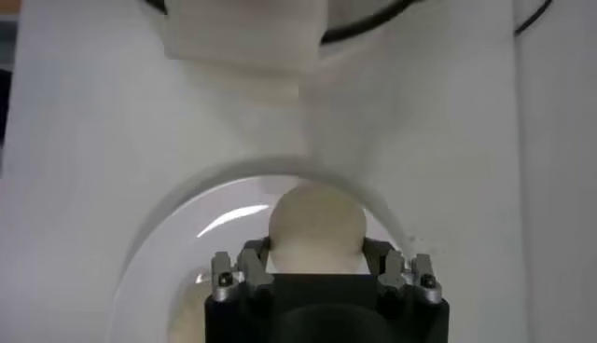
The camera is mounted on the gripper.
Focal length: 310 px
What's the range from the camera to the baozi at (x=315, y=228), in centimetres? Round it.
The baozi at (x=315, y=228) sits about 22 centimetres away.

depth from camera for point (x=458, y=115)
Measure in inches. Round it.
About 16 inches from the camera.

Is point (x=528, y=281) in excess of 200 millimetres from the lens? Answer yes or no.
yes

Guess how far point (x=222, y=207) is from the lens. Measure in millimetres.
333 millimetres, roughly.

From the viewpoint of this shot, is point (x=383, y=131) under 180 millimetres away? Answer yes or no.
no

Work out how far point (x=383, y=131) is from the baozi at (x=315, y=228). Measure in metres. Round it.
Approximately 0.21 metres.

